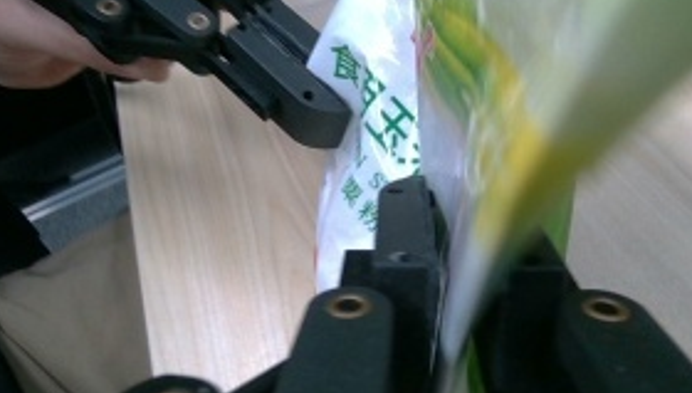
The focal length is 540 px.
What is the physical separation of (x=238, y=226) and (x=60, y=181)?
122.6 cm

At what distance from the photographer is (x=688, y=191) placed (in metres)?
0.203

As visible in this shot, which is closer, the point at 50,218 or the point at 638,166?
the point at 638,166

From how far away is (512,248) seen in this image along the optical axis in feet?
0.239

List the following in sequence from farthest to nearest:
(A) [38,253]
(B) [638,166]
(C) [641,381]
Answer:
(A) [38,253] → (B) [638,166] → (C) [641,381]

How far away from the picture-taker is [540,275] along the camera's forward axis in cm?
7.2

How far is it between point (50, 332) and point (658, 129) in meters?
0.380

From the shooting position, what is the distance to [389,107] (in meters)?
0.131

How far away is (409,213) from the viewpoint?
0.297ft

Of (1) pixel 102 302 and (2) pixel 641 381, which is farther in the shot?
(1) pixel 102 302

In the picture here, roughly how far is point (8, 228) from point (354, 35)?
46.7 cm

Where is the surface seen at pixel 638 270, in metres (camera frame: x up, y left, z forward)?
(-0.028, -0.109, 0.191)

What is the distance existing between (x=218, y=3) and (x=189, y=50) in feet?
0.113

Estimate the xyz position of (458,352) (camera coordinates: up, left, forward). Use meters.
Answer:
(-0.023, -0.017, 0.079)

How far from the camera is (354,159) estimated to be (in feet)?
0.483

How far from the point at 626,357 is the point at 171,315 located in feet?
0.705

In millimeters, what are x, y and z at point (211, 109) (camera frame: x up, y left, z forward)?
(50, 77, 317)

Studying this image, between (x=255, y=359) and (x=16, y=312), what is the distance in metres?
0.251

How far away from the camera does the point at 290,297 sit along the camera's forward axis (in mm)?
230

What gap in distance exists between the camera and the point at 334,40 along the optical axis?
0.475ft

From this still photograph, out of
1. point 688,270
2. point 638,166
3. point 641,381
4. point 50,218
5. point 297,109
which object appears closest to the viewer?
point 641,381

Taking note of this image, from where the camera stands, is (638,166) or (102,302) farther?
(102,302)

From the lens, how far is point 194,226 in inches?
10.58
